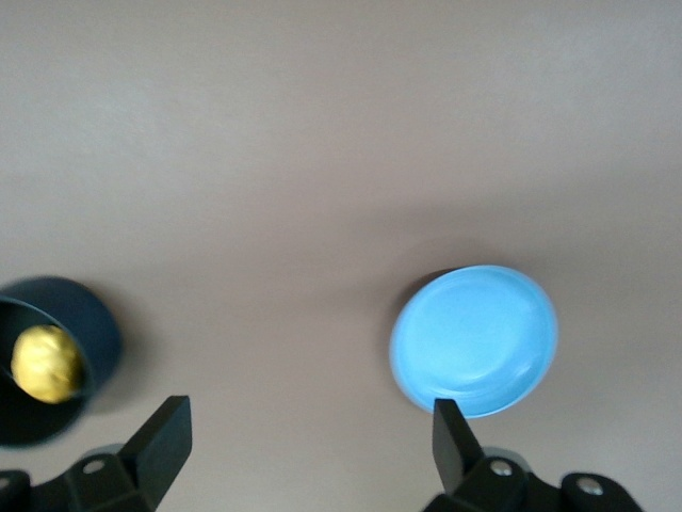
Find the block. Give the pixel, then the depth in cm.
I don't see any block in this image.
More than 66 centimeters between the camera and the pot?
nope
What depth would a depth sensor at the camera report for pixel (598,159) in cm? No need to be exact.
47 centimeters
